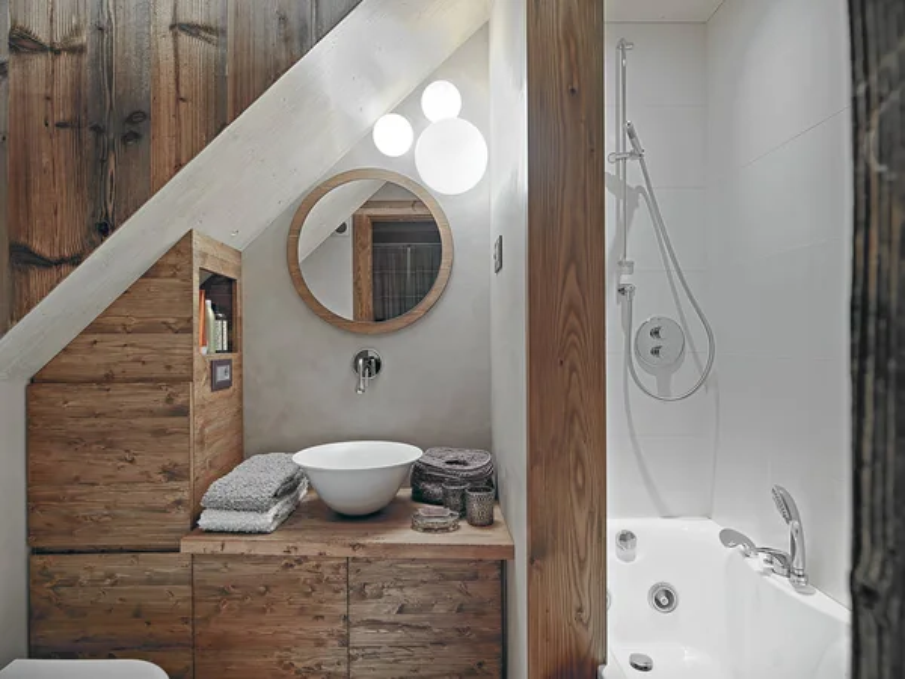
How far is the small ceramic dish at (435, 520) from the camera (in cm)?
181.7
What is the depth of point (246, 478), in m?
1.854
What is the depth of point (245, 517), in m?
1.772
